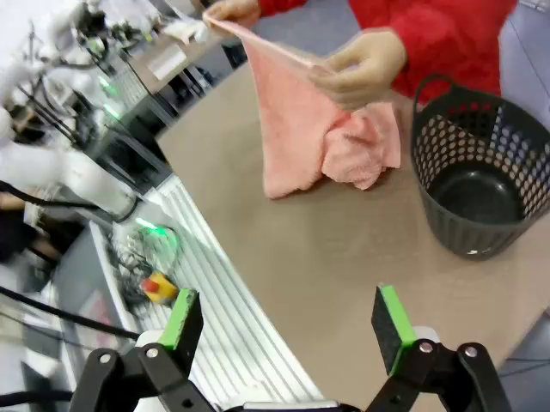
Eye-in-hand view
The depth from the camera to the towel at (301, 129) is 27.0 in.
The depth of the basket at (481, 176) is 20.7 in.
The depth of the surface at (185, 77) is 82.4 in.
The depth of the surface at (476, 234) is 14.0 in.
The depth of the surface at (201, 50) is 67.4 in.
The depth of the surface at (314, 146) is 25.7 in.
